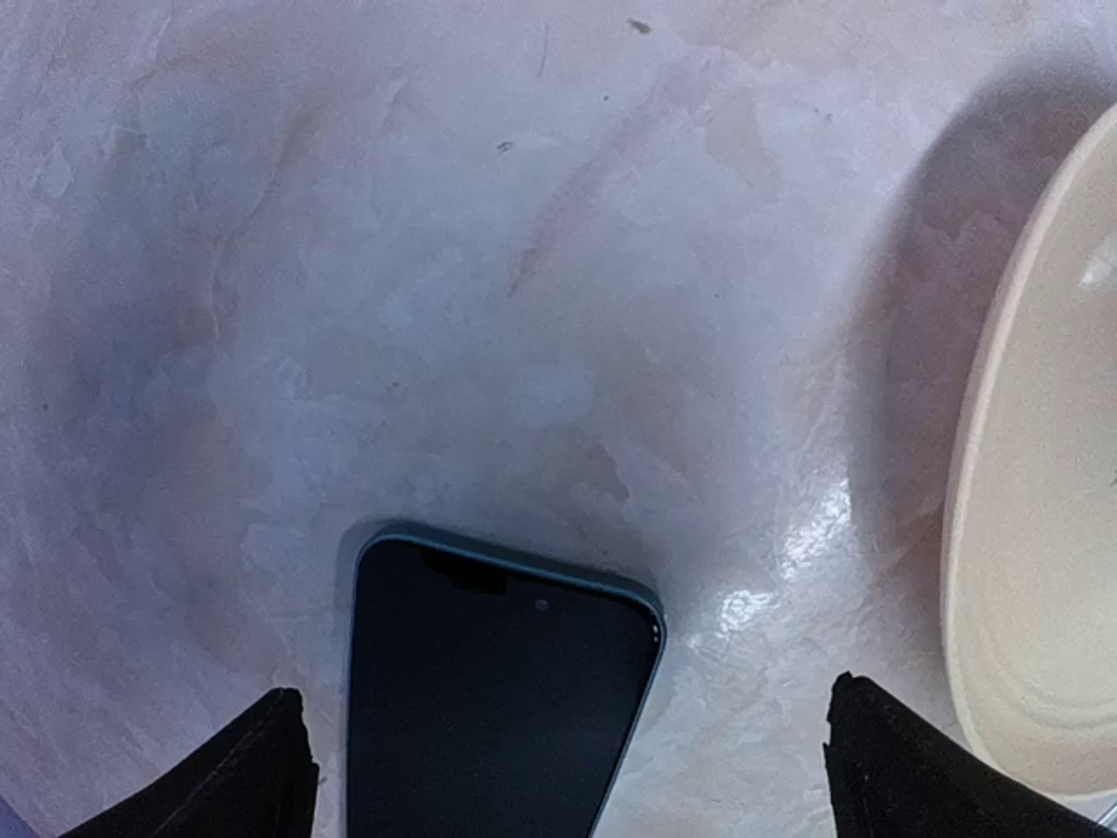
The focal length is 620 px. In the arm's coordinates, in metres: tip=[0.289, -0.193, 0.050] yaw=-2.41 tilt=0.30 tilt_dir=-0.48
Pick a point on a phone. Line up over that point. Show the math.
Phone: at (501, 664)
Going straight down, the gripper lands at: (584, 625)
Error right in the picture ≈ -0.019 m
Error up in the picture ≈ -0.012 m
Picture right, in the arm's axes = (cos(yaw), sin(yaw)) = (cos(-2.41), sin(-2.41)) = (-0.744, -0.668)
Picture up, in the arm's axes = (-sin(yaw), cos(yaw)) = (0.668, -0.744)
Move = error right × picture right + error up × picture up = -0.019 × (-0.744, -0.668) + (-0.012) × (0.668, -0.744) = (0.006, 0.022) m
Goal = tip + move = (0.289, -0.193) + (0.006, 0.022) = (0.295, -0.171) m
Length of the move = √(0.006² + 0.022²) = 0.023 m
Already lined up (within 0.02 m)? 0.023 ≥ 0.02, so no
